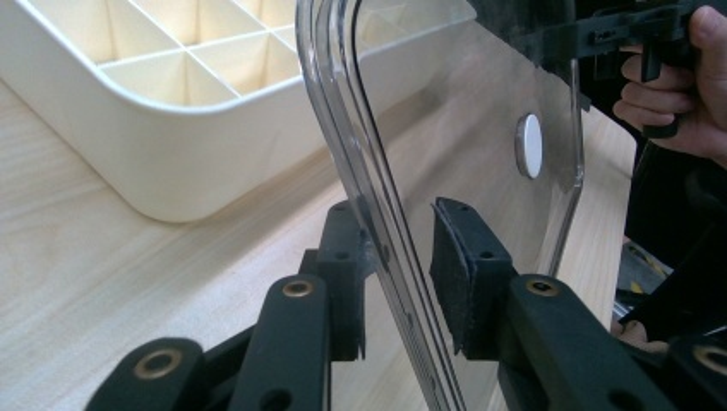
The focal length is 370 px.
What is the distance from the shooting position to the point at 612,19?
0.840 feet

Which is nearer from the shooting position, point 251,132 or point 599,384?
point 599,384

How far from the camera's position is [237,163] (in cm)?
16.6

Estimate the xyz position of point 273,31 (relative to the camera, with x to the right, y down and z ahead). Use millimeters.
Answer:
(-54, -104, 221)

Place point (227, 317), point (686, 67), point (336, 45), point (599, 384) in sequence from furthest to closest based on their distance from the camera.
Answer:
point (686, 67), point (227, 317), point (336, 45), point (599, 384)

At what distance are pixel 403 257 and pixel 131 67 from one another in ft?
0.509

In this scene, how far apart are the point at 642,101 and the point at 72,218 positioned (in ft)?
1.318

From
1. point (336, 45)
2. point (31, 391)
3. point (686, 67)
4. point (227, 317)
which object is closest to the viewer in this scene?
point (336, 45)

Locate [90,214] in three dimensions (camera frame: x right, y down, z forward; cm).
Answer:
(-12.3, 0.4, 16.6)

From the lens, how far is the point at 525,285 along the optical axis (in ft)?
0.238

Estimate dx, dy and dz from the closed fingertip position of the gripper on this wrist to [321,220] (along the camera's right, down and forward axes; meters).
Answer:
(-0.034, 0.001, 0.100)

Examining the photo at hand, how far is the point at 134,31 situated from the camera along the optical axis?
0.649 feet

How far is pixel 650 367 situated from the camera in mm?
61

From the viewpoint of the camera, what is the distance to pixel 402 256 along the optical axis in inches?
3.36

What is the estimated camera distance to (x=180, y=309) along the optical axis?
0.515ft

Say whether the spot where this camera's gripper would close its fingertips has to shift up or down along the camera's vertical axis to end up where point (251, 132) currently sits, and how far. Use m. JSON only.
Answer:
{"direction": "up", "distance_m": 0.038}

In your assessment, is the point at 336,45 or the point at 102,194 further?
the point at 102,194

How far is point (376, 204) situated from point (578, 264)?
25.9 centimetres

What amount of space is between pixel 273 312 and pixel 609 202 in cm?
39.1

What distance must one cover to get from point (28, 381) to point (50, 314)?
23 millimetres

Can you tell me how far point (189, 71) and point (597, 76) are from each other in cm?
33.0

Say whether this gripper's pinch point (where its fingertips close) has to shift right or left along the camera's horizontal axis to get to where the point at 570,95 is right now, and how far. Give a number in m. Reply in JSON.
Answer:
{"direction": "right", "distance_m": 0.170}

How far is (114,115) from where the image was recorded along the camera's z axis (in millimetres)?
125

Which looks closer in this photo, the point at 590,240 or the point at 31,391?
the point at 31,391

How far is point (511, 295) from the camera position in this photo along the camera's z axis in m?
0.071

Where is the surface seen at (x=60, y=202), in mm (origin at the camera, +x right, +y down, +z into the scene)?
(-135, -1, 164)

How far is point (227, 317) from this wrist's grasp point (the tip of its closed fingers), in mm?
94
